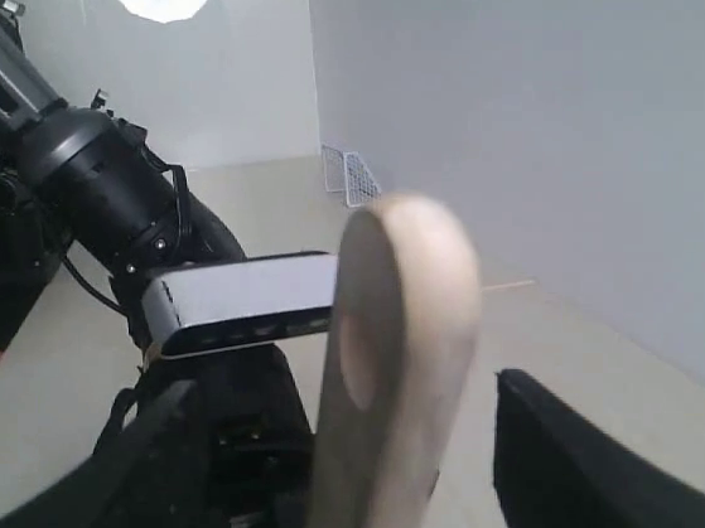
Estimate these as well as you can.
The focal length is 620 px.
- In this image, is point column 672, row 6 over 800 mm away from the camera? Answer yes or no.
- no
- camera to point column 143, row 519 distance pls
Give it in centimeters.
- 8.6 cm
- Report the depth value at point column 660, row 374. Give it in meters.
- 0.637 m
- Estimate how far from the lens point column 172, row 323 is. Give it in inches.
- 9.8 in
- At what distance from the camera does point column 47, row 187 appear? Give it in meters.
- 0.304 m
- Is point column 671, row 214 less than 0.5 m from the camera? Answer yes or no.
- no
